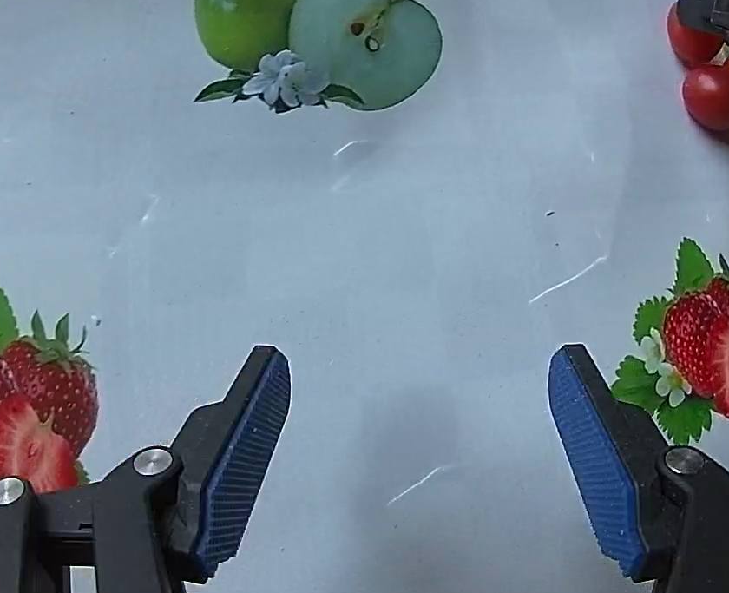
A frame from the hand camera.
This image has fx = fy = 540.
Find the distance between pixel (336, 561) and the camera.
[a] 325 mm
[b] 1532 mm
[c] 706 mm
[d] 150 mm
[d]
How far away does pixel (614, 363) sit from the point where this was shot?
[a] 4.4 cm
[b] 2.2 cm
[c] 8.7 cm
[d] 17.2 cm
[d]
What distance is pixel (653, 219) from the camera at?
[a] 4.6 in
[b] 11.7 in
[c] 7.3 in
[c]
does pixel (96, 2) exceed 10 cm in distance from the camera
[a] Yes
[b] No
[a]
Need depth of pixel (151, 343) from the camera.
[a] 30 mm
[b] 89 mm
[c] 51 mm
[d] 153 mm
[d]
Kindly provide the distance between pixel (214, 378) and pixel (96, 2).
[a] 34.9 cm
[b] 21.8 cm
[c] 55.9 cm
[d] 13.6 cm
[d]
